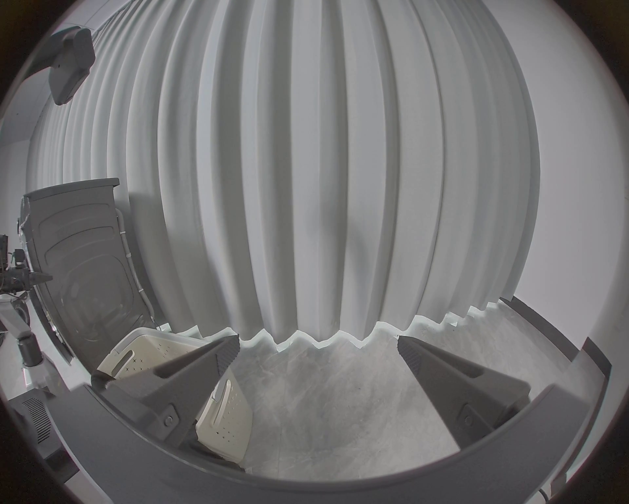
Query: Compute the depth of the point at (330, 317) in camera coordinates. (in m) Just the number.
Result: 0.754
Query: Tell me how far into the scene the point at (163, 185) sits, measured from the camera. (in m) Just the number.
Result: 0.505
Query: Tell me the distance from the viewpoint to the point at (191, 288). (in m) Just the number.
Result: 0.672
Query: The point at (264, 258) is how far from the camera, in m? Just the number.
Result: 0.623
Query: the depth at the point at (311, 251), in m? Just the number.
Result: 0.649
